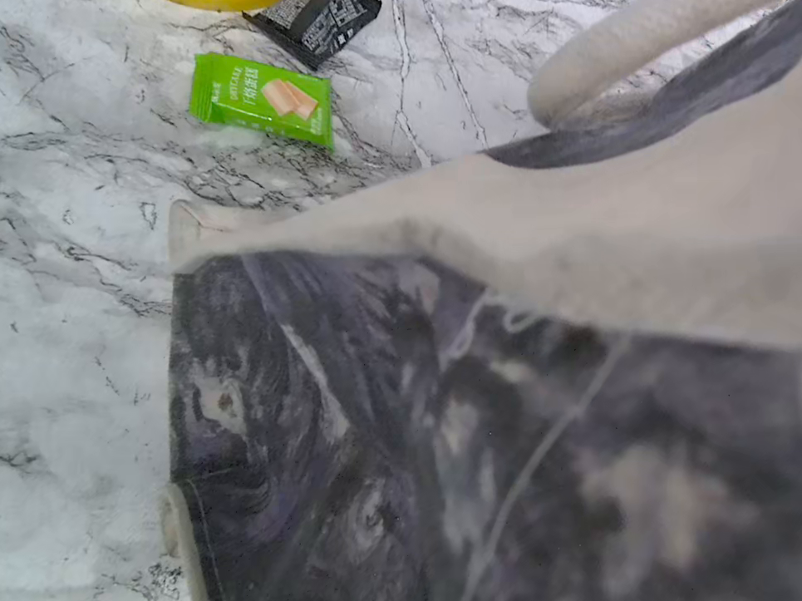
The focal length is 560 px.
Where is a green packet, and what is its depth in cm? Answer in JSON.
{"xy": [244, 93], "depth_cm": 33.5}
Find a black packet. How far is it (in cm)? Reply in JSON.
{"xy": [327, 10], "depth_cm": 36.9}
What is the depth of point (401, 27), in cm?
41.0
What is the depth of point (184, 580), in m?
0.258
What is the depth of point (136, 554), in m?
0.256
